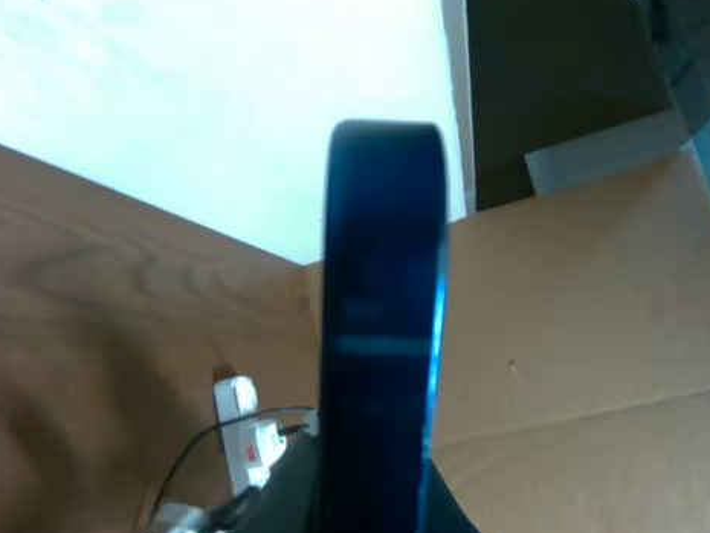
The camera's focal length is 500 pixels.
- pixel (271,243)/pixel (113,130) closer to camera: Pixel (113,130).
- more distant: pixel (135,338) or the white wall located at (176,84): Pixel (135,338).
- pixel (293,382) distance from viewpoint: 836 millimeters.
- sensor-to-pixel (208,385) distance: 583 millimeters.
